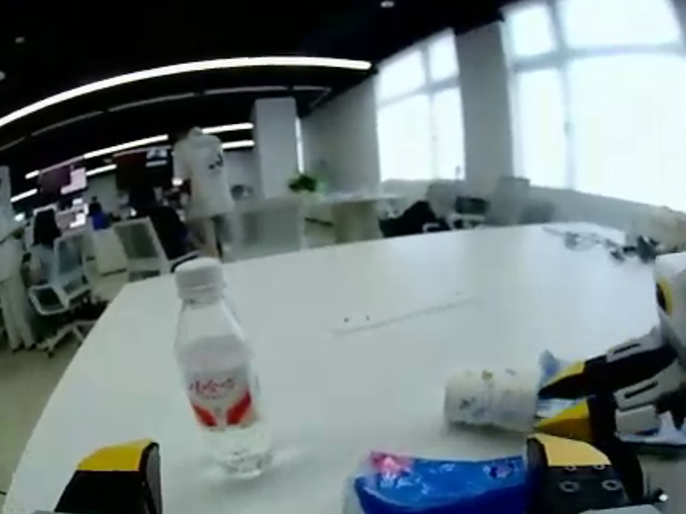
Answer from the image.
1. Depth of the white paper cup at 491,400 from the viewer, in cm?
24.5 cm from the camera.
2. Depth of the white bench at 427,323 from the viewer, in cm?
50.8 cm from the camera.
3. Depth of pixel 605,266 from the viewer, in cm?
77.5 cm from the camera.
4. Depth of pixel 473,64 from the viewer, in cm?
279.5 cm from the camera.
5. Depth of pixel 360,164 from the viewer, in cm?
527.8 cm from the camera.
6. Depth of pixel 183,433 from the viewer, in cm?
27.9 cm from the camera.
